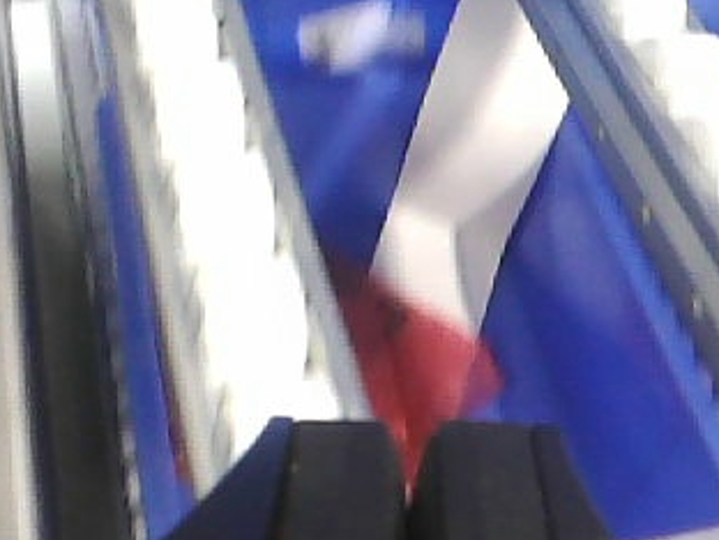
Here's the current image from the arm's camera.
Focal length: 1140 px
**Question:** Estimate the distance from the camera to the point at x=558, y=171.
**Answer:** It's 84 centimetres away.

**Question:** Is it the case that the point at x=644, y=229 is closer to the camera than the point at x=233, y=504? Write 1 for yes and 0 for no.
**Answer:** 0

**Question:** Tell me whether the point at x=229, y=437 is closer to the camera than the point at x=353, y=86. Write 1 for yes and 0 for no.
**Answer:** 1

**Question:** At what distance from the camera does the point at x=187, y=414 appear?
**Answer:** It's about 25 centimetres away.

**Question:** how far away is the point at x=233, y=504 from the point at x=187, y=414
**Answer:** Close to 16 centimetres.

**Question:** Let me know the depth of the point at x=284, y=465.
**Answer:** Somewhere near 11 centimetres.

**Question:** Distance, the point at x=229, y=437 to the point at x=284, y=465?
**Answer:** That's roughly 14 centimetres.

